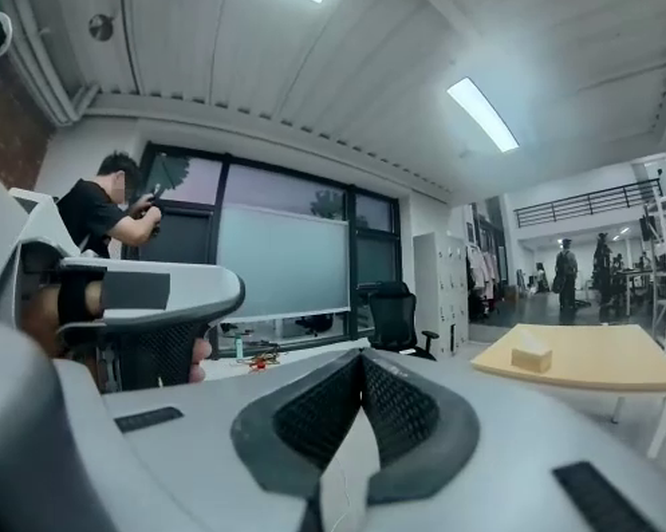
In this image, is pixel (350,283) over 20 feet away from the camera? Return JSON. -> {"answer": false}
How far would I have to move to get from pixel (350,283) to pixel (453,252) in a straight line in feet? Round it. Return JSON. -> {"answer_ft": 5}
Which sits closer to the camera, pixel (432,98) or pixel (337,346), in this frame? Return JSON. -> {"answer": "pixel (432,98)"}
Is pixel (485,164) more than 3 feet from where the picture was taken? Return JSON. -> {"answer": true}
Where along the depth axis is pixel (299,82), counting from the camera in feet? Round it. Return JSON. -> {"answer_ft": 4}
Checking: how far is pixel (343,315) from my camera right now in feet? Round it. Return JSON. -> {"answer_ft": 9}
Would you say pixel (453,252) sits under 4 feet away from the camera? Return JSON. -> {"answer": false}
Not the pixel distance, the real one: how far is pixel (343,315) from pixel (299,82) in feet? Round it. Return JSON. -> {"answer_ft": 9}
